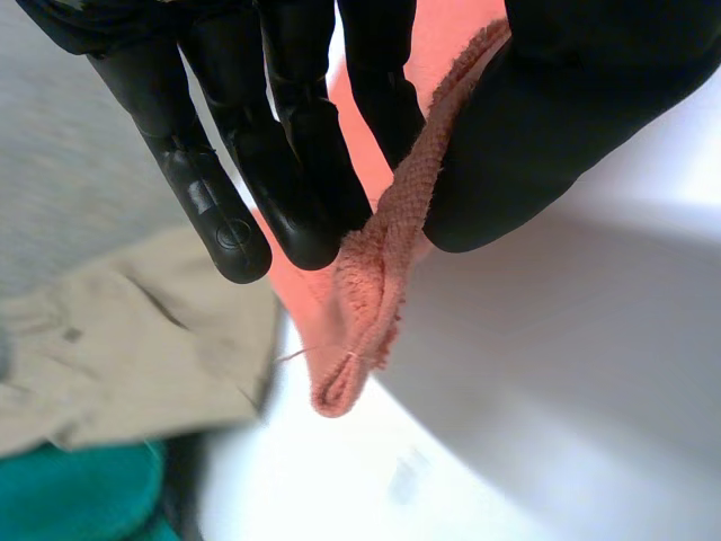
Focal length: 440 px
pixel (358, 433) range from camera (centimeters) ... 23.2
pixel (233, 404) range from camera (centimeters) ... 30.5
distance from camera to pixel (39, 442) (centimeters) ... 31.7
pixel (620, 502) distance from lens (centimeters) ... 13.5
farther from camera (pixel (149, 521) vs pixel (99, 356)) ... pixel (99, 356)
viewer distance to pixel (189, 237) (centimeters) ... 39.0
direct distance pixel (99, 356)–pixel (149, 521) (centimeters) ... 14.3
